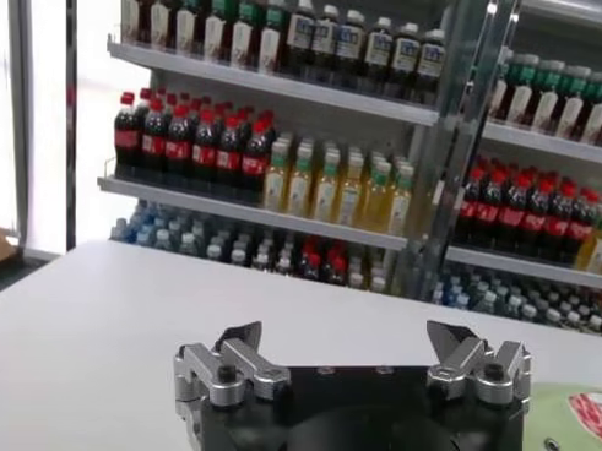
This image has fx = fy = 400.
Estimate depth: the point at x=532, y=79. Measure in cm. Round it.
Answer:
108 cm
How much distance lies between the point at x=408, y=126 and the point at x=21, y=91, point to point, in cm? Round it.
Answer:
163 cm
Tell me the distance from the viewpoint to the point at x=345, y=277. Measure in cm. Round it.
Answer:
123 cm
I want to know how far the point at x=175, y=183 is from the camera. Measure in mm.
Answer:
1181 mm
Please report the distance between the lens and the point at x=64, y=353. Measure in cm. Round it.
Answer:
41 cm
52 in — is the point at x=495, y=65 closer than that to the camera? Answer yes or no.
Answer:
yes
